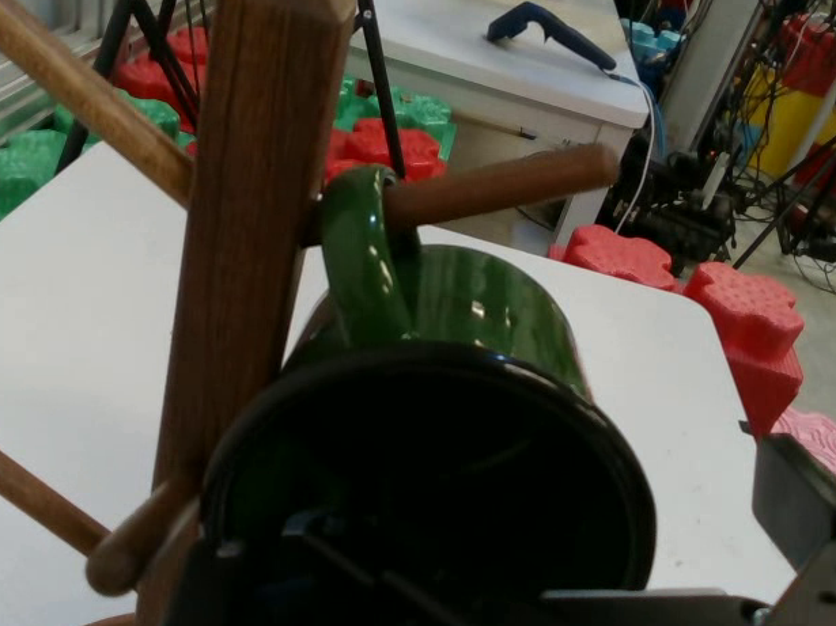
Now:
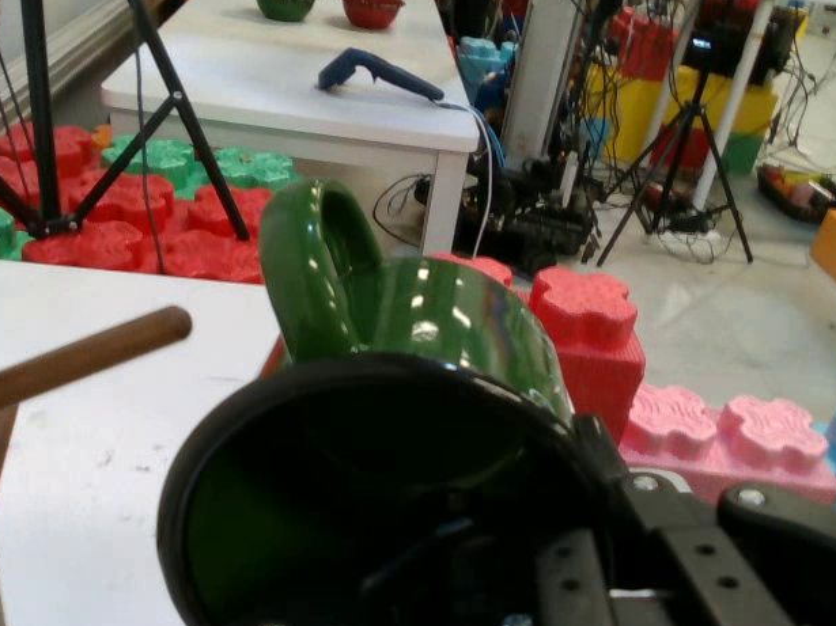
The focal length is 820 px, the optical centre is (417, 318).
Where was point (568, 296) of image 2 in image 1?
[732, 294]
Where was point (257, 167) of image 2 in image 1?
[417, 109]
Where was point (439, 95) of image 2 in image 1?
[611, 65]
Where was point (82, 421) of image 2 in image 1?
hidden
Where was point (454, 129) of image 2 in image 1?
[622, 102]
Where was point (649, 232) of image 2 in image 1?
[785, 252]
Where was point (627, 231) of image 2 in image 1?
[763, 247]
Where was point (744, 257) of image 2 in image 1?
out of view
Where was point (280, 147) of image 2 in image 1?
[441, 93]
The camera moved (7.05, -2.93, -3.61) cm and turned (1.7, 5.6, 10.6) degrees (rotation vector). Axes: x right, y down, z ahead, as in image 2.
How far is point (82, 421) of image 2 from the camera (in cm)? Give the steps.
Same point in image 1: hidden, so can't triangulate
Depth ≈ 62.5 cm
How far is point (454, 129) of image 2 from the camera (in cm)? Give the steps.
Same point in image 1: (622, 102)
Lens distortion: small
With the camera's turn undone = (622, 102) rotated by (-1.7, -5.6, -10.6) degrees = (498, 105)
Shift in x = 498 - 454 = 44 px
Pixels from centre = 498 - 417 = 81 px
Depth = (focal length · move right - pixels from centre · move ahead) / shift = (820 · 7.05 - 81 · (-3.61)) / 44 = (5781 - (-292.41)) / 44 = 6073.41 / 44 = 138.0 cm
